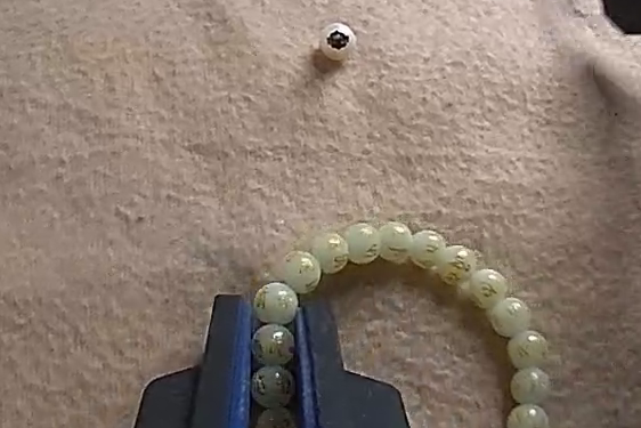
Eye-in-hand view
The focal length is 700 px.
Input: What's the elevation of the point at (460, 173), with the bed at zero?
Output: It's 0.0 in up.
